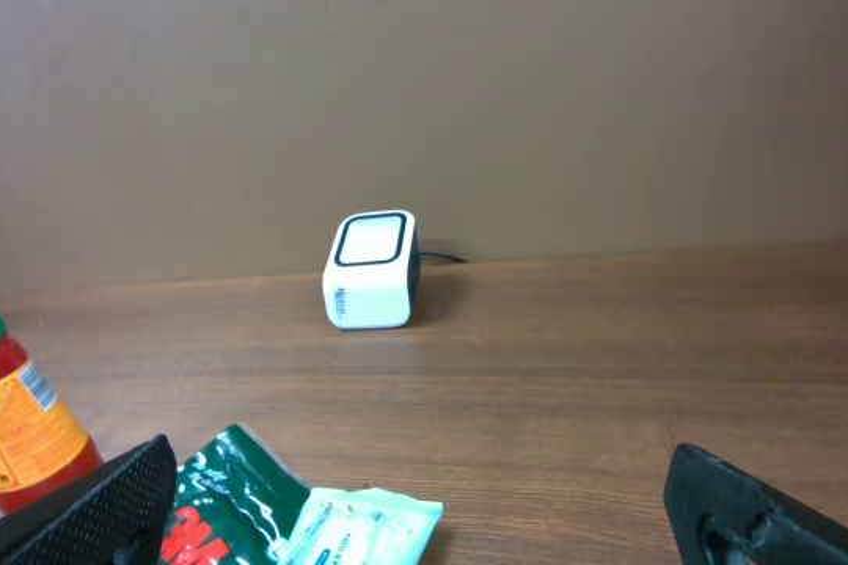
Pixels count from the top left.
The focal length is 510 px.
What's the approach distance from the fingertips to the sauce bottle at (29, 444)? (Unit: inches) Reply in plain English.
Looking down the gripper's axis, the fingertips are behind the sauce bottle at (29, 444) by 6.7 in.

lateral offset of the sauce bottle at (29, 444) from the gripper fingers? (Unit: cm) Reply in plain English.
With respect to the gripper tips, the lateral displacement of the sauce bottle at (29, 444) is 24.5 cm to the left.

